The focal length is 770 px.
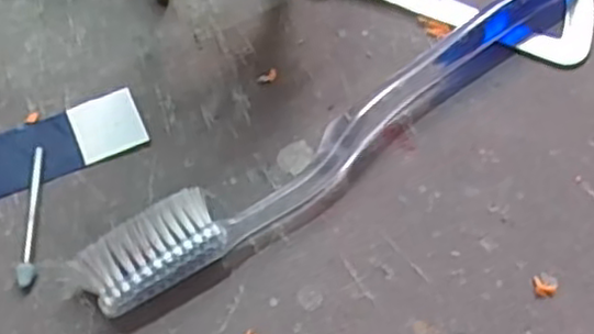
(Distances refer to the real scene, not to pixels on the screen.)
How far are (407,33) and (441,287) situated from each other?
0.091 meters

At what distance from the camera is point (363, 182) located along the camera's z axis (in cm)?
22.3

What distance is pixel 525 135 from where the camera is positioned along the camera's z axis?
0.762 ft

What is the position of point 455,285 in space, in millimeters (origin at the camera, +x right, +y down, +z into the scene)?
(43, 32, 206)

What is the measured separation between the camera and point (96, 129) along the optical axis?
23.0 centimetres

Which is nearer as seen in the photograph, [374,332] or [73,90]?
[374,332]

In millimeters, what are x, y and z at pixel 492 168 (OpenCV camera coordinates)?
(58, 0, 226)

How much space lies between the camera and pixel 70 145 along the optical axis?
227mm

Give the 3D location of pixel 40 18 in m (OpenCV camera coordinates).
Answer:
(-0.083, -0.048, 0.255)

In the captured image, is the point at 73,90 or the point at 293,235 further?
the point at 73,90

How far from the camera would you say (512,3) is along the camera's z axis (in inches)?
9.59

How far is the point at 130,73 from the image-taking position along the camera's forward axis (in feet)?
0.798

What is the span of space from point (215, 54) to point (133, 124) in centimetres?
3.6

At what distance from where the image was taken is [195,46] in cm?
24.9

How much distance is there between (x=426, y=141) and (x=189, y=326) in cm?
8.8

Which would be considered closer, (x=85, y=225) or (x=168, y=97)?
(x=85, y=225)

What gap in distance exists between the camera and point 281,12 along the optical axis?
0.846 ft

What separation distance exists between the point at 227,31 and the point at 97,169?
6.4cm

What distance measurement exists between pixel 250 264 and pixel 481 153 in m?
0.077

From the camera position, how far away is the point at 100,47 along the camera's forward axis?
9.81 inches

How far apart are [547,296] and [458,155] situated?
0.162 ft
